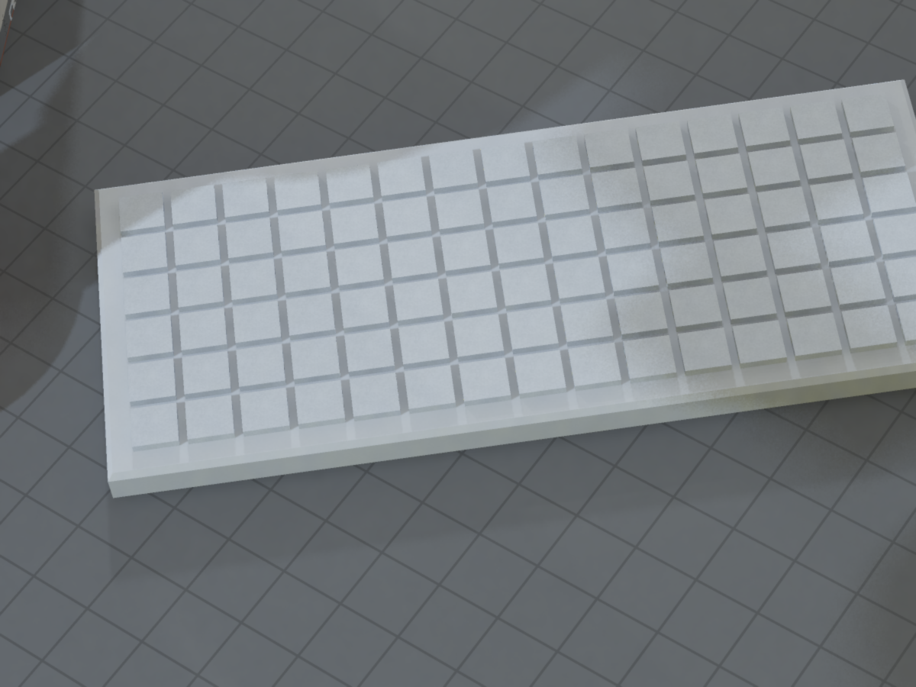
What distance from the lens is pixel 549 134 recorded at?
100.6cm

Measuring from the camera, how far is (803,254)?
961 millimetres

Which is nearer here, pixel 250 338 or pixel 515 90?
pixel 250 338

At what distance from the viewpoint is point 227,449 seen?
93.4cm

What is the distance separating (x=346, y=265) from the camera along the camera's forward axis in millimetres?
973

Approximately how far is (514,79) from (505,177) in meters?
0.065

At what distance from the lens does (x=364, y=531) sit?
92.7cm

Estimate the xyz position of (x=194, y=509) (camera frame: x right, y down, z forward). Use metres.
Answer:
(-0.090, 0.057, 0.937)

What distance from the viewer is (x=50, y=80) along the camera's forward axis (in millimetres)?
1059

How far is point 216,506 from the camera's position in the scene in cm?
93.7

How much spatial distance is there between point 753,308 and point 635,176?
0.073 m

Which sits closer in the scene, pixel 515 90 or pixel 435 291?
pixel 435 291

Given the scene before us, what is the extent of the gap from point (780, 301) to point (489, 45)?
173mm

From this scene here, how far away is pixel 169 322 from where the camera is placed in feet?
3.162

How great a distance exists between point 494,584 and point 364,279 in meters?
0.126

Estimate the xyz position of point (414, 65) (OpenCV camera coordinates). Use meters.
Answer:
(-0.016, -0.106, 1.050)

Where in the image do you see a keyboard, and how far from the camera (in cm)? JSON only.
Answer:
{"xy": [507, 288], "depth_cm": 96.2}
